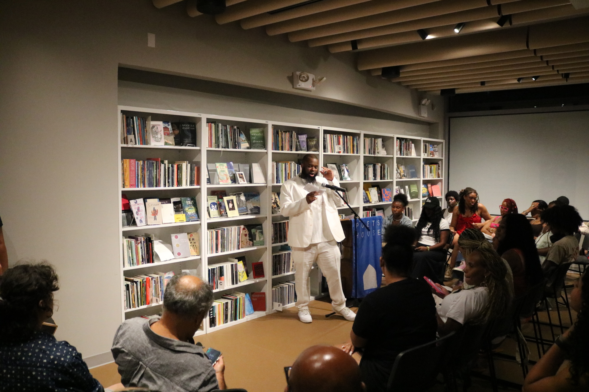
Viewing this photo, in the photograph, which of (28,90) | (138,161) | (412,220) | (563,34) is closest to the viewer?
(28,90)

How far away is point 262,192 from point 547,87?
6.14m

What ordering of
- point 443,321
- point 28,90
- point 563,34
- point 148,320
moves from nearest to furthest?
point 148,320 → point 443,321 → point 28,90 → point 563,34

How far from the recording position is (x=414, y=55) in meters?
5.75

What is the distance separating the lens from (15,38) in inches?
129

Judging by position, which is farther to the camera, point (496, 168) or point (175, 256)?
point (496, 168)

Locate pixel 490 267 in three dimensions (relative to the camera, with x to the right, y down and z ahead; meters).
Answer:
(1.23, 0.45, 2.80)

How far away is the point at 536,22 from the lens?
5031 mm

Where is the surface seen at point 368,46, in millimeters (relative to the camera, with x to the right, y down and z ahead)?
(876, -1775, 5266)

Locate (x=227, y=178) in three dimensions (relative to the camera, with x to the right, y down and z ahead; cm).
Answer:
(-73, -19, 484)

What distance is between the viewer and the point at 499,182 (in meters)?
8.70

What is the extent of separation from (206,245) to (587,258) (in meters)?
4.94

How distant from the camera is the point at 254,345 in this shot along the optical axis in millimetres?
4270

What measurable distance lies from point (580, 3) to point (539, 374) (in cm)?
331

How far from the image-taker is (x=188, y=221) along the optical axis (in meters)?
4.52

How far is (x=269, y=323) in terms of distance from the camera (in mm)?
4902

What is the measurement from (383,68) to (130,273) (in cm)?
438

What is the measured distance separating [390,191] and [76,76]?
5081 mm

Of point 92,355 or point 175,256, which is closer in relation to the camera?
point 92,355

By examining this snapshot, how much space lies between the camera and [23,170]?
3.34m

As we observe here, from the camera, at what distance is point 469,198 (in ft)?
20.6

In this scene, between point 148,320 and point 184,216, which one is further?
point 184,216

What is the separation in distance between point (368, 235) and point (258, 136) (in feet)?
6.07
